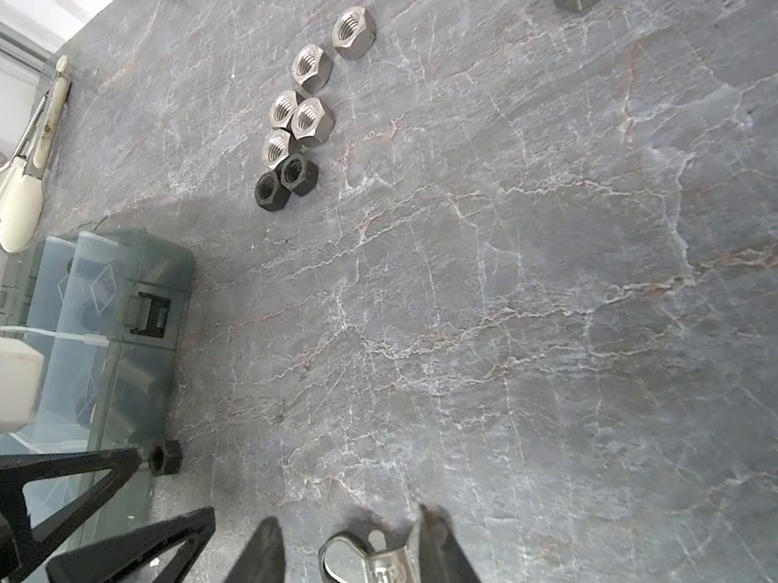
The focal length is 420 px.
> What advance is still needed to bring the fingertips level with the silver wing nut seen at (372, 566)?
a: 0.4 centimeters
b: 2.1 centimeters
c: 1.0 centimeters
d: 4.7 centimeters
d
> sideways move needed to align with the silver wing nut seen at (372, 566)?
right 1.1 centimeters
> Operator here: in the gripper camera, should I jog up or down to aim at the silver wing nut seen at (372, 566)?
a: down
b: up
a
